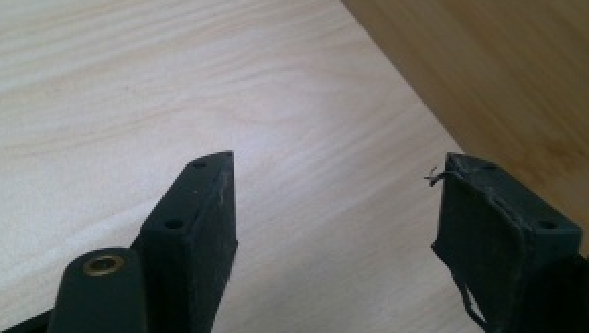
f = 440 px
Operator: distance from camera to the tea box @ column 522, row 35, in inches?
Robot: 4.4 in
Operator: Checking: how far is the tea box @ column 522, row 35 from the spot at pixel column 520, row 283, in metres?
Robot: 0.070 m
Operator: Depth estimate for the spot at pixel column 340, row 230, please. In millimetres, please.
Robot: 136 mm
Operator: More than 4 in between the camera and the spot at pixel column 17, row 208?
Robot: yes
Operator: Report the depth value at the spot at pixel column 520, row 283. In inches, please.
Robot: 2.8 in
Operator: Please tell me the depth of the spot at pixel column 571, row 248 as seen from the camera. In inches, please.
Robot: 2.7 in
